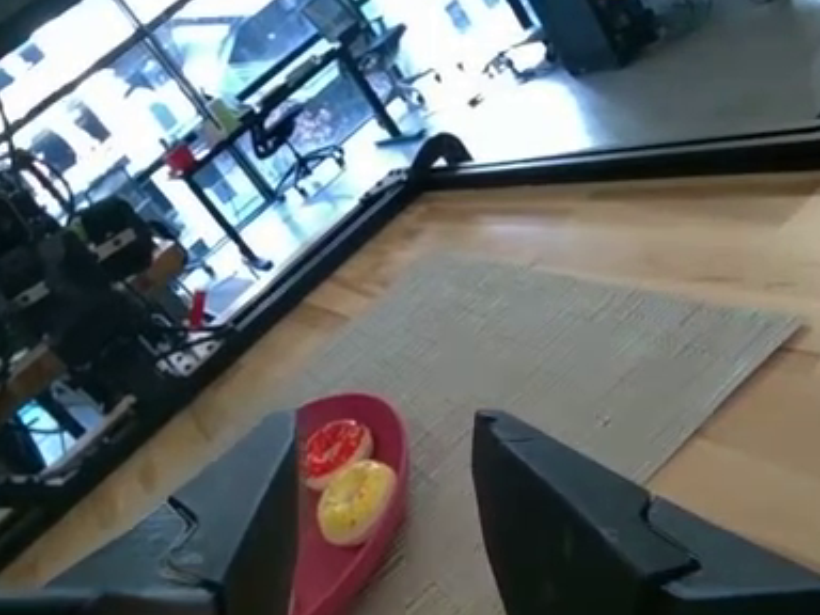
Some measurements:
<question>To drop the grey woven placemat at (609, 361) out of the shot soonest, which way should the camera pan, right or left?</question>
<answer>left</answer>
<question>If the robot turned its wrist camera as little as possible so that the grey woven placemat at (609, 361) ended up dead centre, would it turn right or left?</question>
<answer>right</answer>
